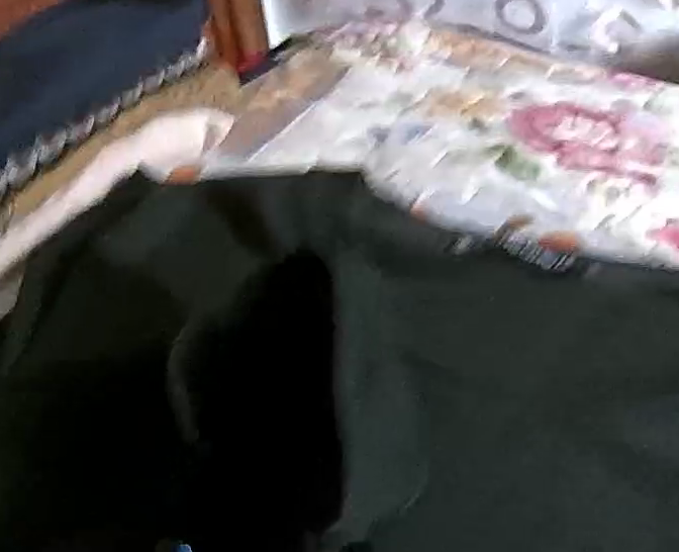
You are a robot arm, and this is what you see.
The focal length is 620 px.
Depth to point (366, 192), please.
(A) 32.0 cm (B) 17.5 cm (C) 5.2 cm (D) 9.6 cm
A
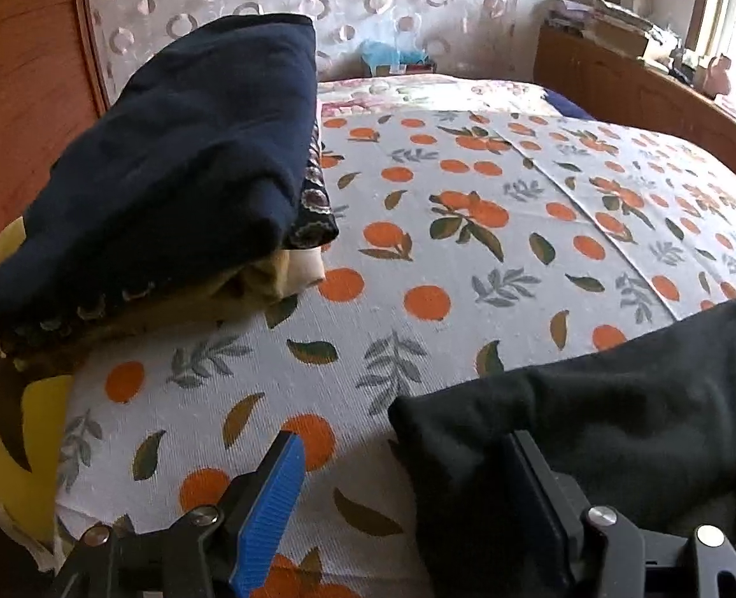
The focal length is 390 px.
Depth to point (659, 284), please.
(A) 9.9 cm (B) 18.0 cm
B
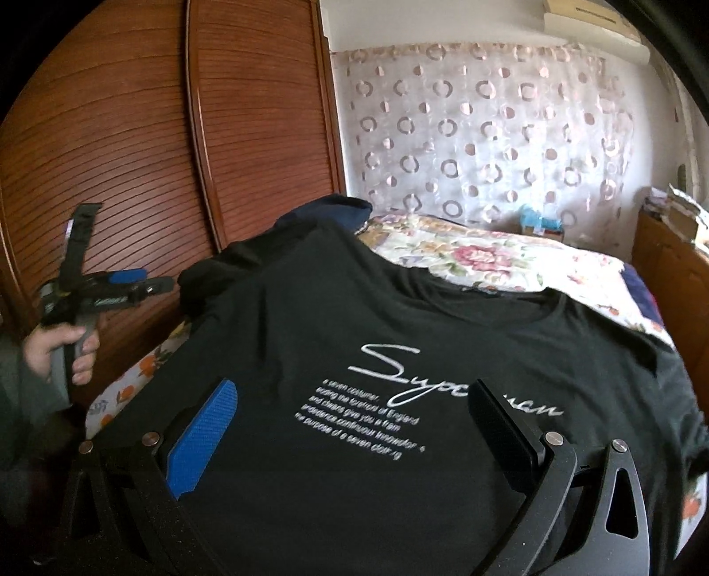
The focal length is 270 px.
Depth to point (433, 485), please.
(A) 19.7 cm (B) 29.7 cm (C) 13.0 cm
A
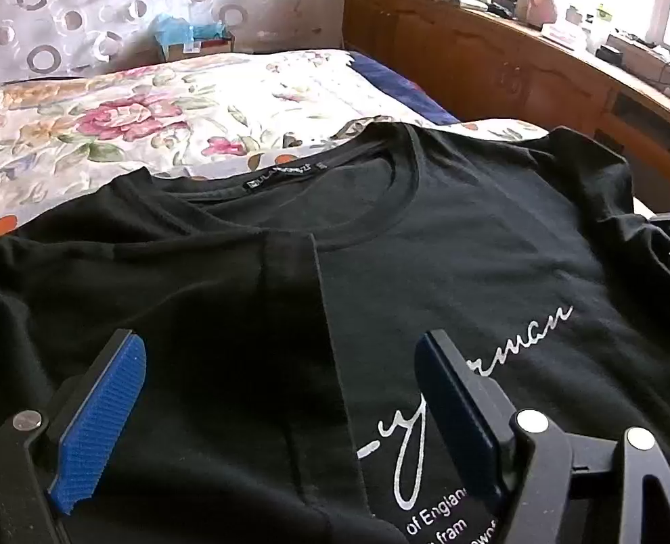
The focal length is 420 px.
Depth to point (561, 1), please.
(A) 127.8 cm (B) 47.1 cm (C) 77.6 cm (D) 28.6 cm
A
